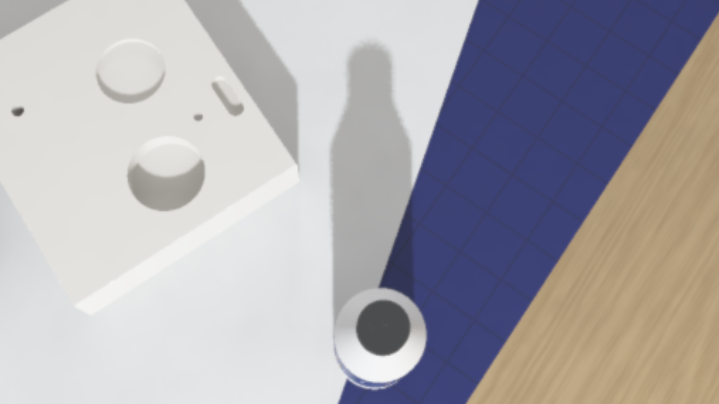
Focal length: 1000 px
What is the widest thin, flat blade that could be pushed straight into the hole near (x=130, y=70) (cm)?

4.7

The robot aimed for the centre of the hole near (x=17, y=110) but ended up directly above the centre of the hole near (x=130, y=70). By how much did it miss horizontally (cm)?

7.9

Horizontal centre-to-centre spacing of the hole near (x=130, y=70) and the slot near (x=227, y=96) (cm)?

6.8

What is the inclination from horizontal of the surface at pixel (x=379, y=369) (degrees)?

60

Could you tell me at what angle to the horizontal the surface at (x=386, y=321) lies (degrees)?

0

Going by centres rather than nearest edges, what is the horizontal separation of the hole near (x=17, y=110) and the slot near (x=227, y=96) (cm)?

14.0

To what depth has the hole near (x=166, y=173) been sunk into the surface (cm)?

1.7

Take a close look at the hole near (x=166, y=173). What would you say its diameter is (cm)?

5.1

